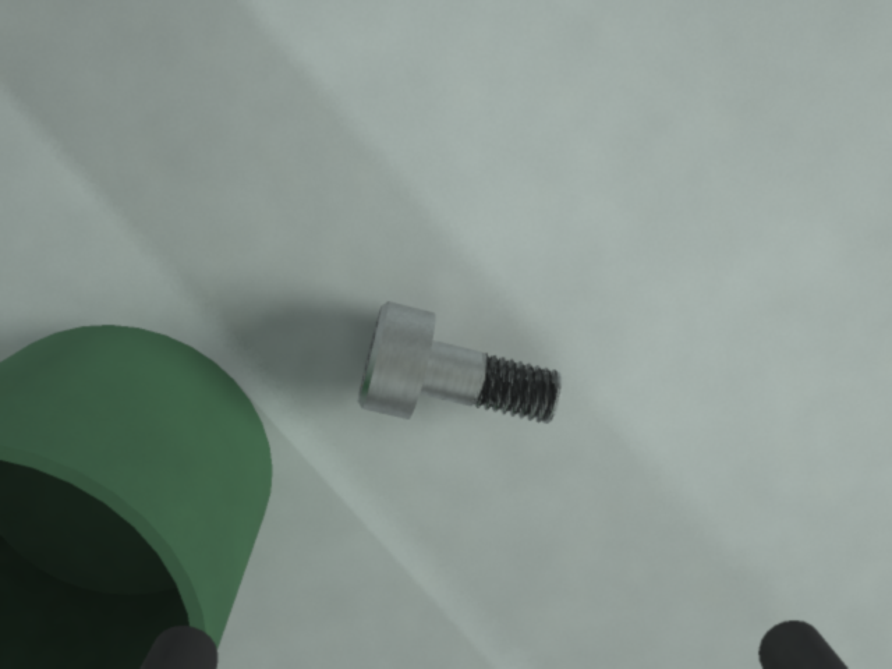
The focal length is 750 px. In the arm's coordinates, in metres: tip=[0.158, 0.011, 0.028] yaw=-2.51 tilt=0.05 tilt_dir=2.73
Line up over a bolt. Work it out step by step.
Bolt: at (448, 372)
Where the gripper would land: (450, 399)
Gap right in the picture ≈ -0.001 m
Gap up in the picture ≈ 0.008 m
Picture right, in the arm's axes = (cos(yaw), sin(yaw)) = (cos(-2.51), sin(-2.51)) = (-0.807, -0.590)
Picture up, in the arm's axes = (-sin(yaw), cos(yaw)) = (0.590, -0.807)
Move = gap right × picture right + gap up × picture up = -0.001 × (-0.807, -0.590) + 0.008 × (0.590, -0.807) = (0.006, -0.006) m
Goal = tip + move = (0.158, 0.011) + (0.006, -0.006) = (0.164, 0.005) m
Length of the move = √(0.006² + (-0.006)²) = 0.008 m
Already lined up (within 0.02 m)? 0.008 < 0.02, so yes
